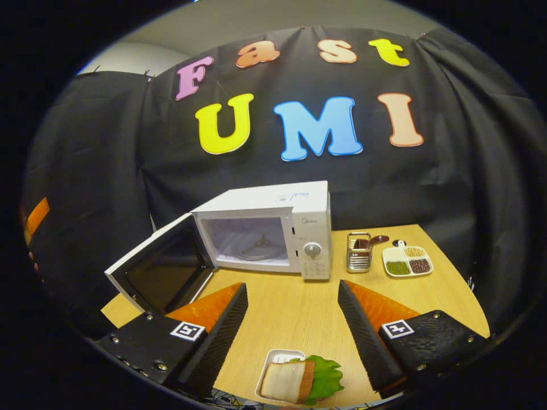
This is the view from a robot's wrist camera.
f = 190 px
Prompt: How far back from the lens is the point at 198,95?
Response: around 0.774 m

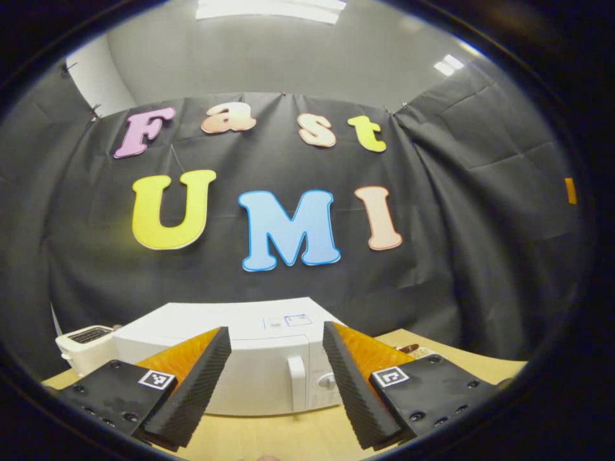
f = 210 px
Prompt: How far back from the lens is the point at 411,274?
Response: around 0.808 m

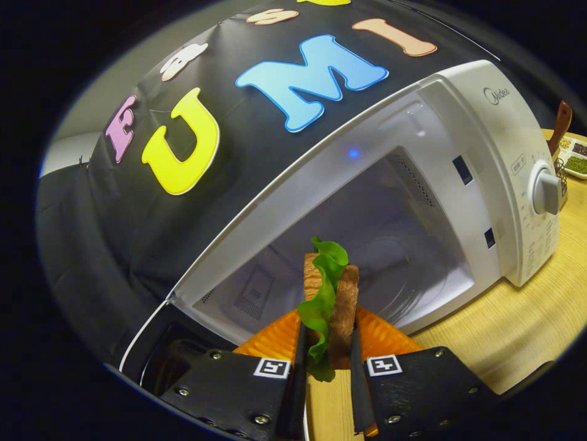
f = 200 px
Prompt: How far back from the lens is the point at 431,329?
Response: around 0.151 m

